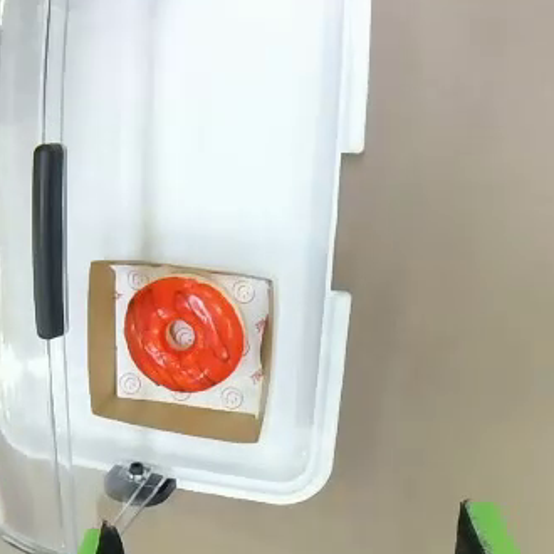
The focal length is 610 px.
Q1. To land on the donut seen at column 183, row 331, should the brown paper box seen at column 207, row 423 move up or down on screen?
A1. Up.

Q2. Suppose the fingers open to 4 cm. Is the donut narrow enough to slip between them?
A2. Nope.

